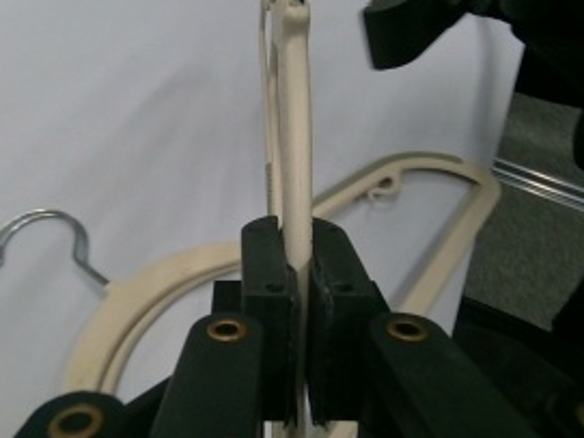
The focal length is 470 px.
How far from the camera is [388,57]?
5.11 inches

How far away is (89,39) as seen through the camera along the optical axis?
366mm

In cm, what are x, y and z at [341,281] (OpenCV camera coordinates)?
(0.9, 1.1, 8.4)

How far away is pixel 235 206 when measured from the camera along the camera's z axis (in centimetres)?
28.0

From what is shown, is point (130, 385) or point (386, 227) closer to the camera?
point (130, 385)

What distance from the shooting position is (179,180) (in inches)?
11.31

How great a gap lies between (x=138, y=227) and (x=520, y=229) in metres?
1.085

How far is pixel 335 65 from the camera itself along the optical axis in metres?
0.382

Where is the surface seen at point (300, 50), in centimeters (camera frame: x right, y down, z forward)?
(0.1, -3.1, 8.9)

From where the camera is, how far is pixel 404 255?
0.273m

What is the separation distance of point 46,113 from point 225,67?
0.138 metres

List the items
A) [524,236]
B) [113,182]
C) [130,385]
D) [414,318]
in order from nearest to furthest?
[414,318], [130,385], [113,182], [524,236]

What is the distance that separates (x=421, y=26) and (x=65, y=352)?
0.200 m

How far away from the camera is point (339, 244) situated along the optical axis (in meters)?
0.099

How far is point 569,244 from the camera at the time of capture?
1.148m

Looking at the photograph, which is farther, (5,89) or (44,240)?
(5,89)

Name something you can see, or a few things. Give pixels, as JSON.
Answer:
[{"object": "raised hanger", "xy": [294, 132]}]

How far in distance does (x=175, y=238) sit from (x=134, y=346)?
67 mm
